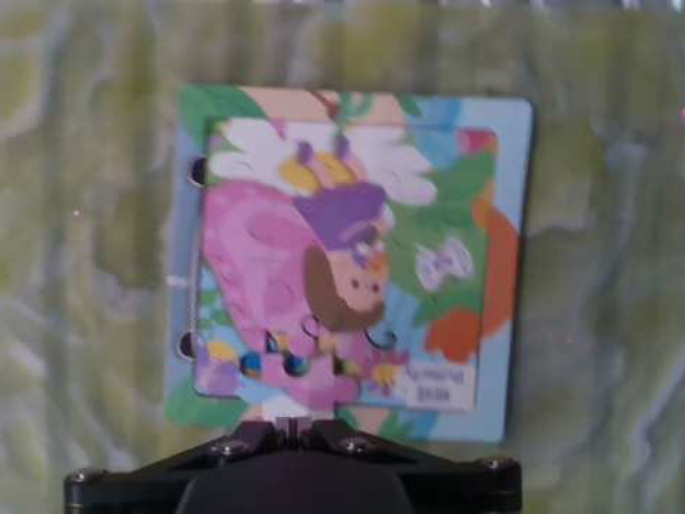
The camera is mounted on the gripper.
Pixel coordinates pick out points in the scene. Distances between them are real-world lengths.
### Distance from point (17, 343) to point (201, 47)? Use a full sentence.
The Euclidean distance from point (201, 47) to point (17, 343) measures 15.3 centimetres.

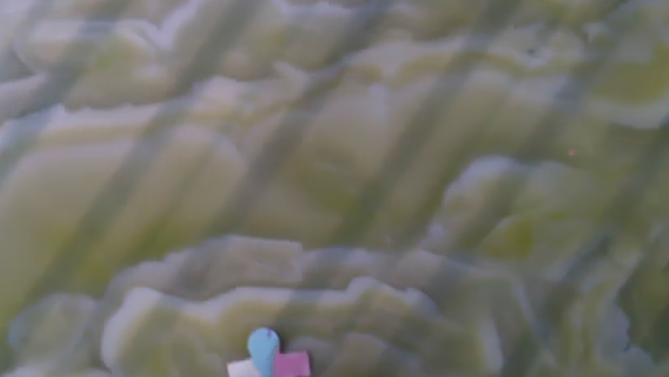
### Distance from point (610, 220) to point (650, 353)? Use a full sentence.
The Euclidean distance from point (650, 353) to point (610, 220) measures 5.2 centimetres.

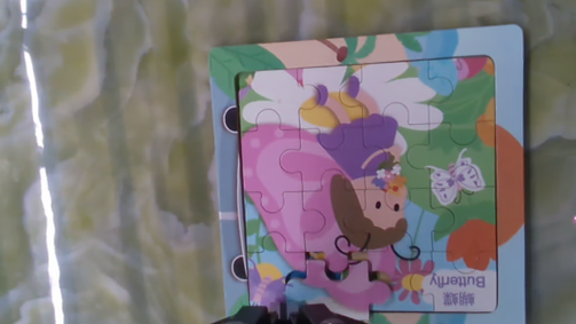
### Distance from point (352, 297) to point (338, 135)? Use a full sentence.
The Euclidean distance from point (338, 135) to point (352, 297) measures 8.2 centimetres.

